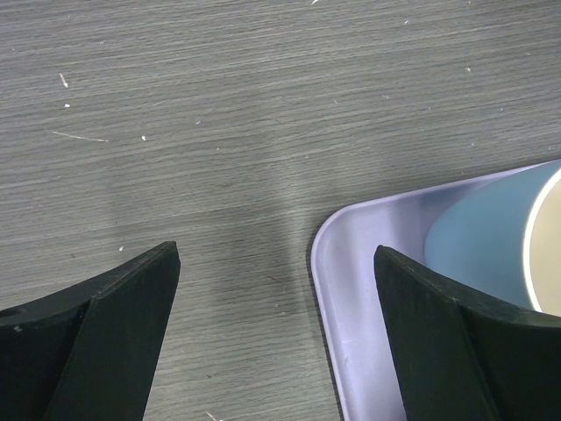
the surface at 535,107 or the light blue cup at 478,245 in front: light blue cup at 478,245
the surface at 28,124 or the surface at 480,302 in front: surface at 480,302
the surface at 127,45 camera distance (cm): 22.9
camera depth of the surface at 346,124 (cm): 22.7
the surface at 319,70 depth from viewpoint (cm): 23.1
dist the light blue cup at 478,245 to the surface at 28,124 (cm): 27.0
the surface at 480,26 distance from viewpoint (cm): 23.7
